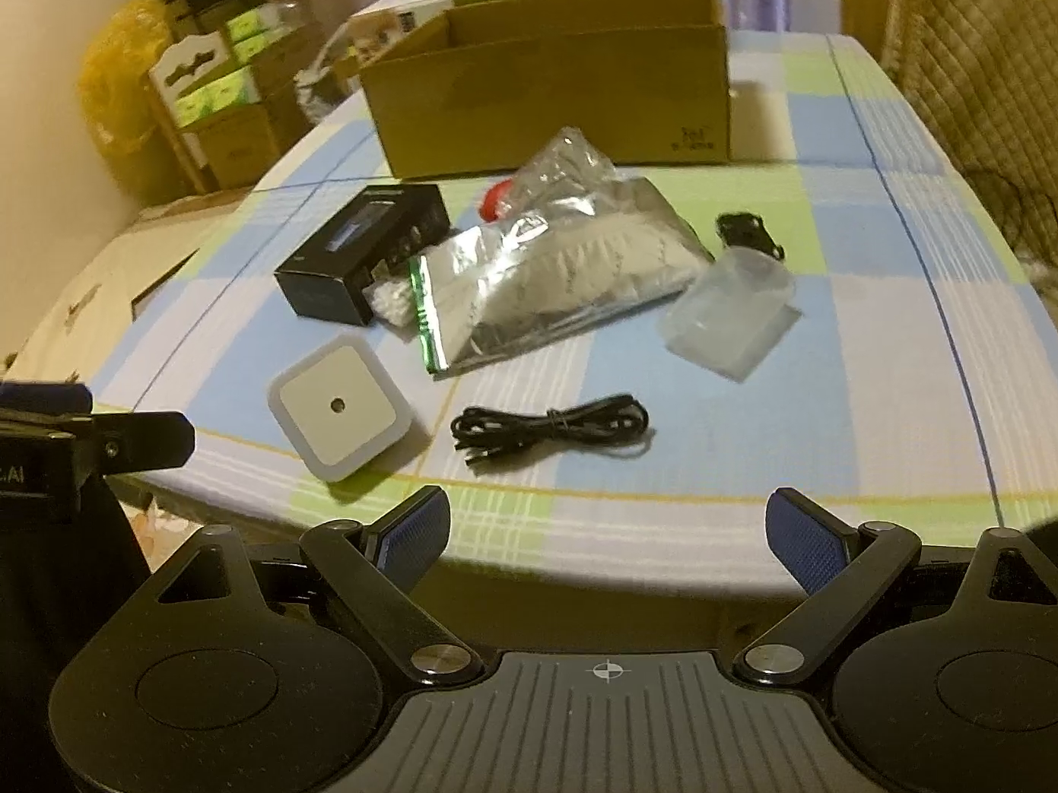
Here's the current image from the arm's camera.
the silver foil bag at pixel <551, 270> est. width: 8cm
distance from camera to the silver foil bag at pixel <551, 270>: 34cm
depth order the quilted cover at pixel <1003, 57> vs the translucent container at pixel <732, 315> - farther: the quilted cover
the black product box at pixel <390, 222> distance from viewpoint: 39cm
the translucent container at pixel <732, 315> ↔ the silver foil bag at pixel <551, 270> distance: 11cm
